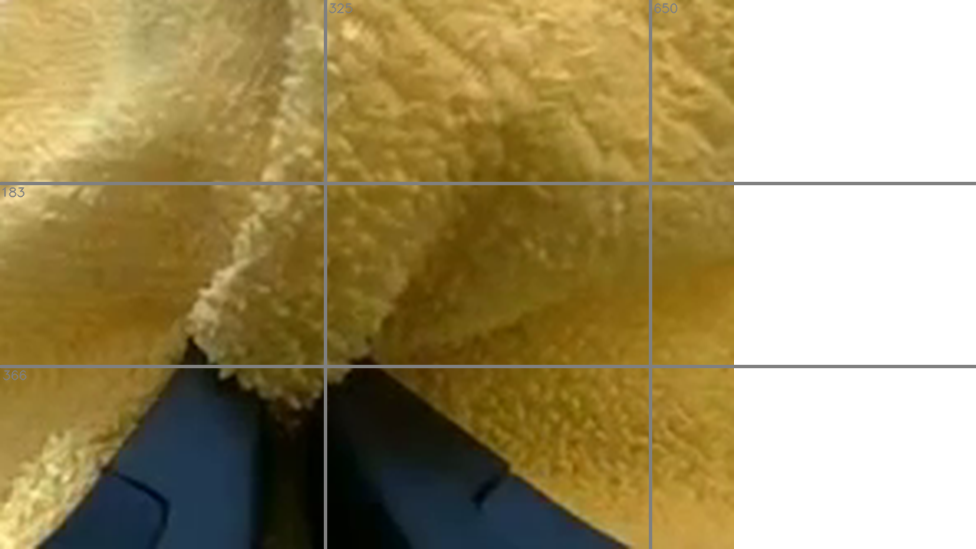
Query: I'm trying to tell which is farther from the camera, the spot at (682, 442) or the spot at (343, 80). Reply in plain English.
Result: The more distant is the spot at (682, 442).
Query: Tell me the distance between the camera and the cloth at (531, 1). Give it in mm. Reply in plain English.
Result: Roughly 87 millimeters.
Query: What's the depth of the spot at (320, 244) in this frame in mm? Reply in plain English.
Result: It's 84 millimeters away.
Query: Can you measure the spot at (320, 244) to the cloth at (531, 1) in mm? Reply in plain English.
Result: Around 25 millimeters, point to point.
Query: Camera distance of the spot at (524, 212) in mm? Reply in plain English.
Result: Looks like 89 millimeters.
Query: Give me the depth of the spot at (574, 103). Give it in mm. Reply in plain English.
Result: Depth: 86 millimeters.
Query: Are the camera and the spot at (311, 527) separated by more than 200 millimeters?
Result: No.
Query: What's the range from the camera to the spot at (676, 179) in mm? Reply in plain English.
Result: The camera is 90 millimeters from the spot at (676, 179).
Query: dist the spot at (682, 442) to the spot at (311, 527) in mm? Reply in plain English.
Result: I get 35 millimeters.
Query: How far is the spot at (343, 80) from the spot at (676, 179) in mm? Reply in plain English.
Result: 29 millimeters
